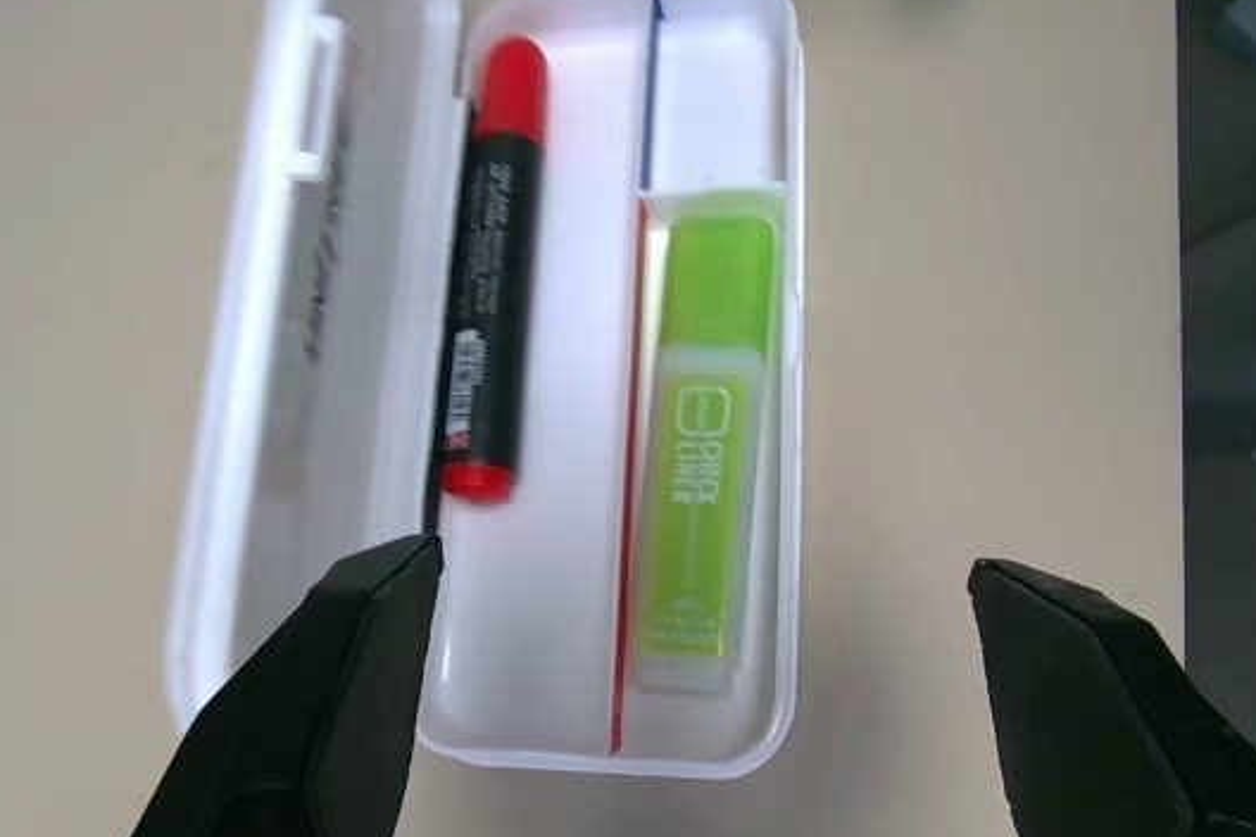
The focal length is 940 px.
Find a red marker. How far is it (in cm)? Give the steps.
Pixel: (481, 357)
Edge pixels: (452, 267), (528, 273)
Size in pixels = √((528 − 452)² + (273 − 267)²) = 76 px
Actual size ≈ 1.9 cm
Distance from the camera = focal length × actual size / size in pixels = 940 × 1.9 / 76 = 23.5 cm
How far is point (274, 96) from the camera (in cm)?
14.5
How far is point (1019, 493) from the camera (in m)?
0.208
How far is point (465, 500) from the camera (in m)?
0.227
